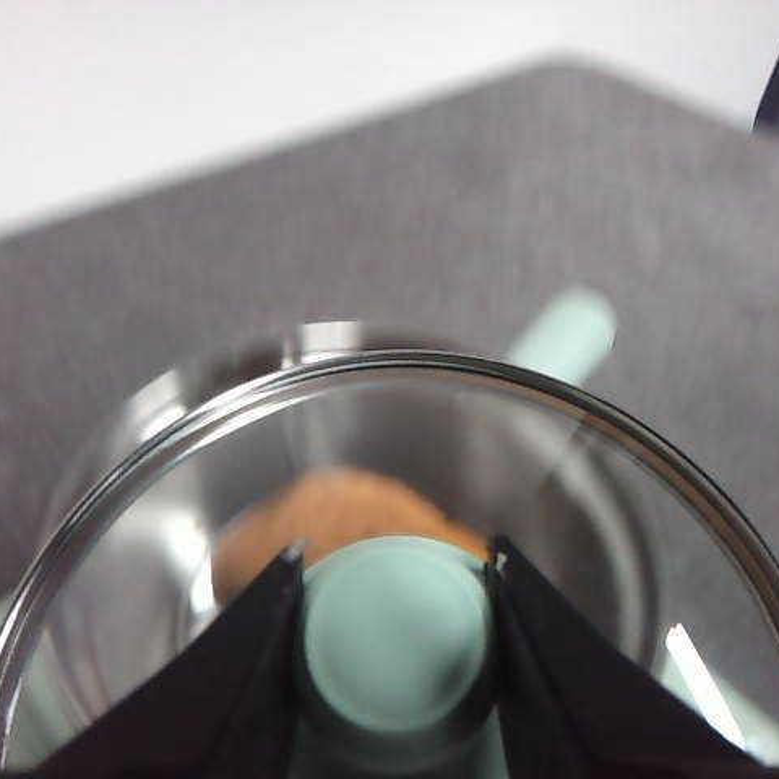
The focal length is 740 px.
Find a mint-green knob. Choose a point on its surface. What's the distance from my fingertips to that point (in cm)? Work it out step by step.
Where the fingertips would meet: pixel (401, 566), depth ≈ 12.3 cm
Mint-green knob: pixel (395, 641), depth ≈ 9.6 cm
Forward = object depth - fingertip depth = 9.6 - 12.3 = -2.7 cm
Right of the fingertips ≈ -0.1 cm
Down from the fingertips ≈ 0.3 cm
Total distance = √(forward² + right² + down²) = √((-2.7)² + (-0.1)² + 0.3²) = 2.7 cm
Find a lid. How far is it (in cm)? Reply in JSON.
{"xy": [460, 450], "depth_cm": 17.5}
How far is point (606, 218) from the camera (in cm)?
57.4
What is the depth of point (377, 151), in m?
0.622
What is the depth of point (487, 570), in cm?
11.7
